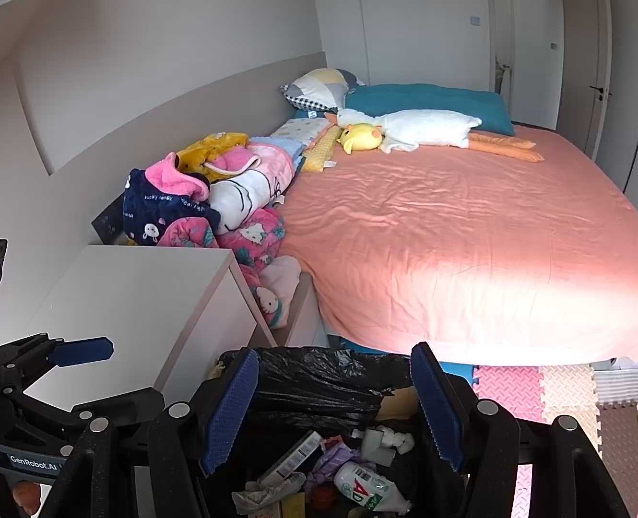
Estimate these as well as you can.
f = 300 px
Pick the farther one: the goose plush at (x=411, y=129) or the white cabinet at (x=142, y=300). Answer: goose plush
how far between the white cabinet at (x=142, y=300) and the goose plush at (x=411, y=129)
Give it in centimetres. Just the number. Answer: 137.2
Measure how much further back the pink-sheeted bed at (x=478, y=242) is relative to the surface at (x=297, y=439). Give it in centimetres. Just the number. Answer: 33.9
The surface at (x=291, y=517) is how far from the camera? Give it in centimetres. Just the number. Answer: 35.0
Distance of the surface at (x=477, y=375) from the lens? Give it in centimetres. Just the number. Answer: 92.6
